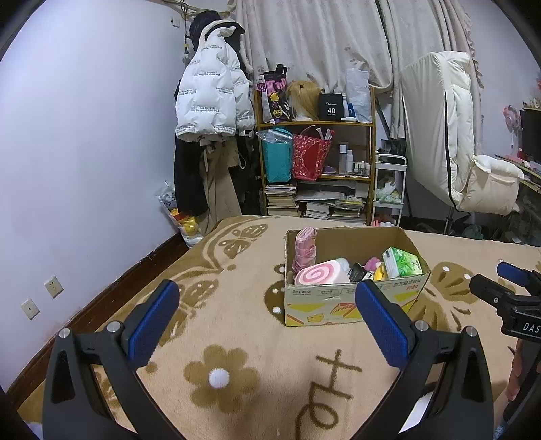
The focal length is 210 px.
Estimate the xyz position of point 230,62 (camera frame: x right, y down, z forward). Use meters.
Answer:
(-0.212, -0.895, 0.921)

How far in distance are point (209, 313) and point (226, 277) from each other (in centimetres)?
10.9

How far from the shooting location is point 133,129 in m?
0.960

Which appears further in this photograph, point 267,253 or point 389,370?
point 267,253

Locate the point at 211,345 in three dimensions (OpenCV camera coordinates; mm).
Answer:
(-95, 211, 299)

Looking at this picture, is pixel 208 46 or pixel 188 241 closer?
pixel 208 46

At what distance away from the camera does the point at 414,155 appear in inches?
35.29

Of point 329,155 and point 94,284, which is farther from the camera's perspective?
point 329,155

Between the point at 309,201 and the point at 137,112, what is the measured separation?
1.232 meters

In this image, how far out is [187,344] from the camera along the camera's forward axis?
298mm

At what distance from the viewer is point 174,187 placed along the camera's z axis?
123.0cm

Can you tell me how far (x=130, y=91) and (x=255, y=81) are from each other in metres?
0.789

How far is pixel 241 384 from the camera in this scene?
236 mm

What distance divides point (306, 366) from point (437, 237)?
1.968 ft

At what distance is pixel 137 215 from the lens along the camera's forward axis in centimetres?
108.6

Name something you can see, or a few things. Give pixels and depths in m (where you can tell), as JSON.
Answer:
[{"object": "white padded chair", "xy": [453, 142]}, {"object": "wall", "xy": [85, 152]}, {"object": "green tissue pack", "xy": [402, 262], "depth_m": 0.271}, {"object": "wooden shelf", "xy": [344, 177], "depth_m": 1.159}, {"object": "pink swirl cushion", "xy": [318, 275], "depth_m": 0.302}, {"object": "beige patterned blanket", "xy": [243, 338], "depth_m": 0.313}]

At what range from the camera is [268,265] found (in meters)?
0.488

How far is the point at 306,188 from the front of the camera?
133.2 centimetres
